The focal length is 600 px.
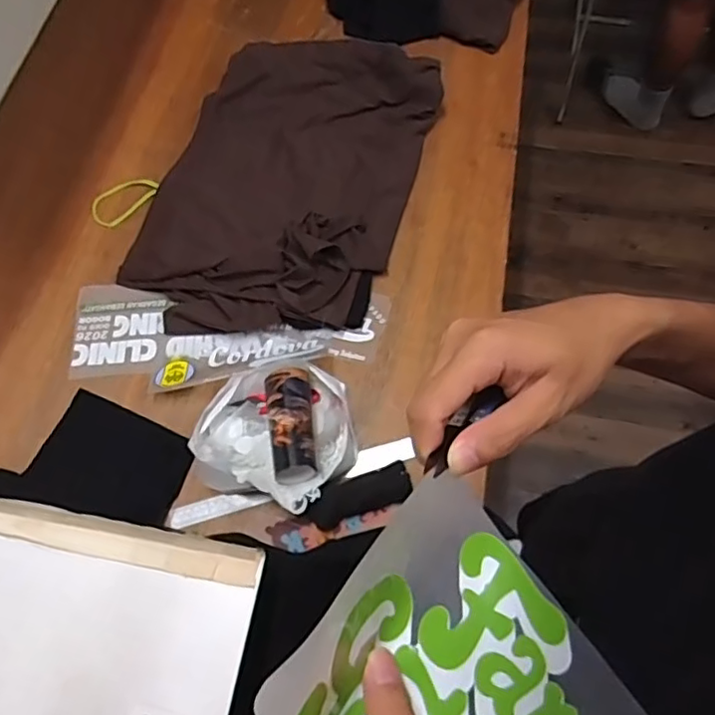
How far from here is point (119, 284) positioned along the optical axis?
883 mm

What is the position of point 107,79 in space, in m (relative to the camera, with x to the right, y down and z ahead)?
(-0.449, -0.499, 1.073)

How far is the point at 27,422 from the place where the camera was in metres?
0.80

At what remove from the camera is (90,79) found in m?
1.07

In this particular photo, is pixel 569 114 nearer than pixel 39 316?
No

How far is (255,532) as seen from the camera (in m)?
0.73

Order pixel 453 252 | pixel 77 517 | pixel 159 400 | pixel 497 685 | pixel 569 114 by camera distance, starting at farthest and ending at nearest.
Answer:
1. pixel 569 114
2. pixel 453 252
3. pixel 159 400
4. pixel 77 517
5. pixel 497 685

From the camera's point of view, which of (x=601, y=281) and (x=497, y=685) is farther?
(x=601, y=281)

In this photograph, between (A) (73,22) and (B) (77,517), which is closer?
(B) (77,517)

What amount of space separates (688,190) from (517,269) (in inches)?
26.00

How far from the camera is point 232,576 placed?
0.56 metres

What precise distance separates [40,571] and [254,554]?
198 millimetres

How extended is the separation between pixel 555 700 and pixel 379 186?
2.560 ft

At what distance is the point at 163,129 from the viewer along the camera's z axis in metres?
1.03

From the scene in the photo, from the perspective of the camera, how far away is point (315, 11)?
3.775ft

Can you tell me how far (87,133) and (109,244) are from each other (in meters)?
0.26

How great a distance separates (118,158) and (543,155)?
55.77 inches

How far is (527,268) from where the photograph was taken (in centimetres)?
178.9

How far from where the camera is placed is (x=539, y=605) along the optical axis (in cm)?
29.0

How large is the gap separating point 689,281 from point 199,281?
1.54 m

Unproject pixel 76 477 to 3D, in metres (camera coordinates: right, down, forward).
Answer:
(-0.356, 0.152, 0.759)

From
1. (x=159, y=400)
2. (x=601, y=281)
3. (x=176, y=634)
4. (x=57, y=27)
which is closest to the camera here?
(x=176, y=634)

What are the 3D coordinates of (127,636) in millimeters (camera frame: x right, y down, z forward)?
(-204, 248, 531)
